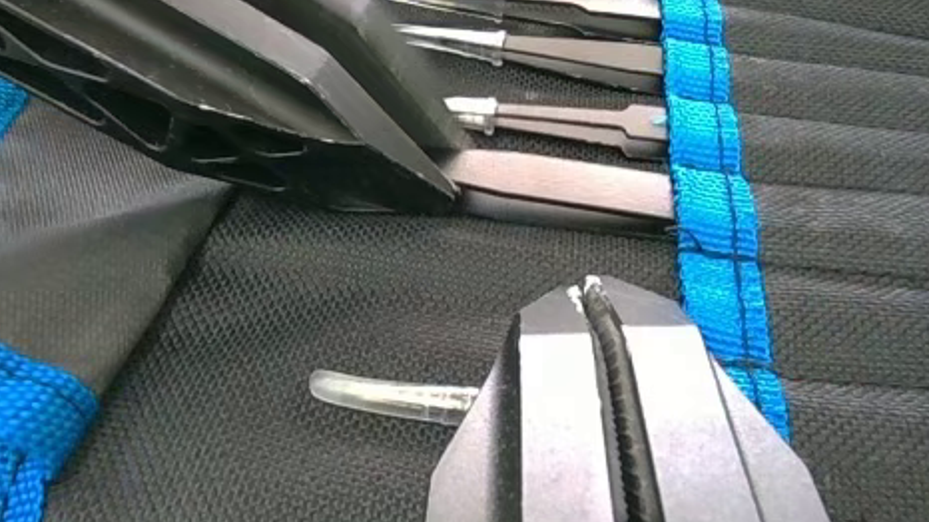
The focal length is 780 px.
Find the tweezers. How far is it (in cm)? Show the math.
Position in the image: (632, 130)
Edge pixels: (460, 124), (667, 132)
Size in the image = sqrt((667 - 460)^2 + (132 - 124)^2) = 207 px
Actual size ≈ 3.6 cm
Distance from the camera = focal length * actual size / size in the image = 780 * 3.6 / 207 = 13.6 cm
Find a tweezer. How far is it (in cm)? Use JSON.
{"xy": [605, 14], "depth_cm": 16.7}
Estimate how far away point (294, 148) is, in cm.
11.6
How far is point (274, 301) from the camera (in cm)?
11.7
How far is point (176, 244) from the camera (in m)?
0.122
